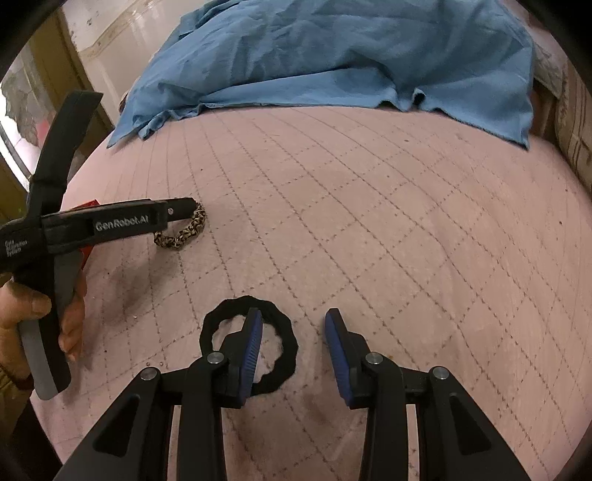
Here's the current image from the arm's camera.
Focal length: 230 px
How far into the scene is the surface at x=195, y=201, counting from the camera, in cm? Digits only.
19
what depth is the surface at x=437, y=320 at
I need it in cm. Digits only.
11
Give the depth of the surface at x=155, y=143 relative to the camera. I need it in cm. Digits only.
35
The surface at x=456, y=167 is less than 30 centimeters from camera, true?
Yes
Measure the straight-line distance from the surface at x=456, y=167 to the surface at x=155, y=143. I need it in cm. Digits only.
48
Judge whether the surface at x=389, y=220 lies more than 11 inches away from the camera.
No
